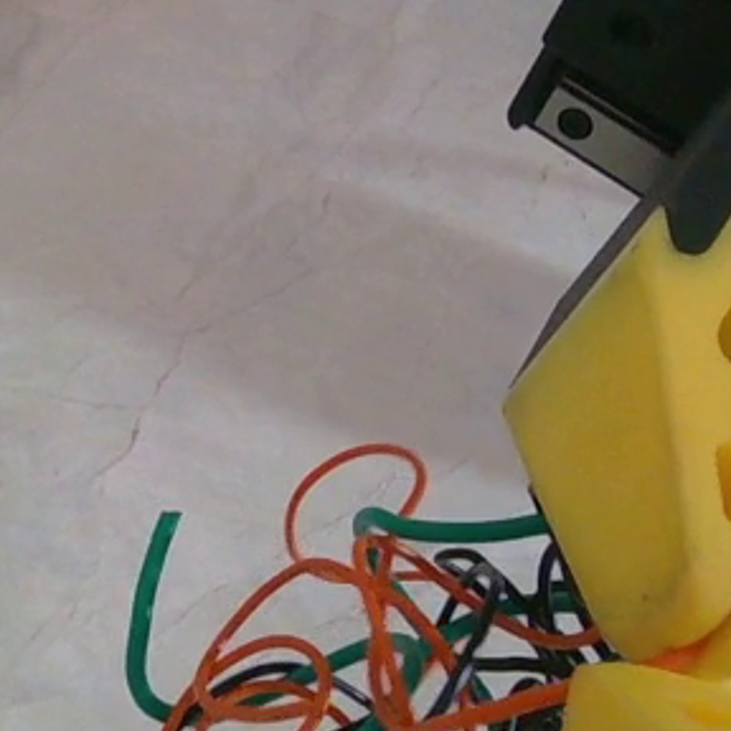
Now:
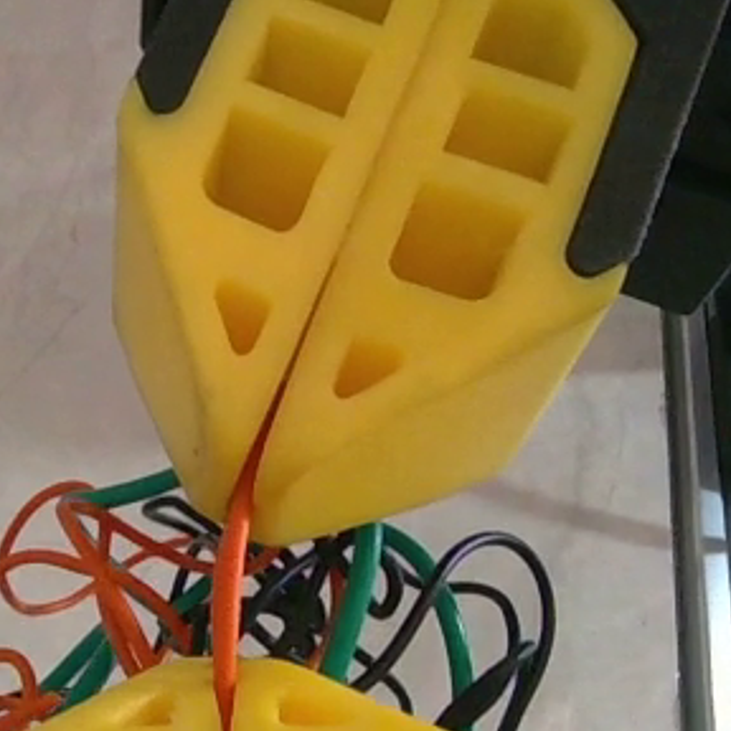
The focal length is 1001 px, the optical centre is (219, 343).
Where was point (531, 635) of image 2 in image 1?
out of view
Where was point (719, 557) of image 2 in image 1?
out of view
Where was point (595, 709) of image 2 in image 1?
out of view
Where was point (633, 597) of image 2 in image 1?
out of view
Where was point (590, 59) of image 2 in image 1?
out of view
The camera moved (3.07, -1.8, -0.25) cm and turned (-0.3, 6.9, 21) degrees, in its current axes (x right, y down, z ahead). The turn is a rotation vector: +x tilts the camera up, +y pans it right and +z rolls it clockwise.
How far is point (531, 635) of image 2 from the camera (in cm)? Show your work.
Match in image 1: out of view, so can't triangulate
Depth: about 31.9 cm
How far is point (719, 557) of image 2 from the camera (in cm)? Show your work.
Match in image 1: out of view, so can't triangulate
Depth: about 34.5 cm
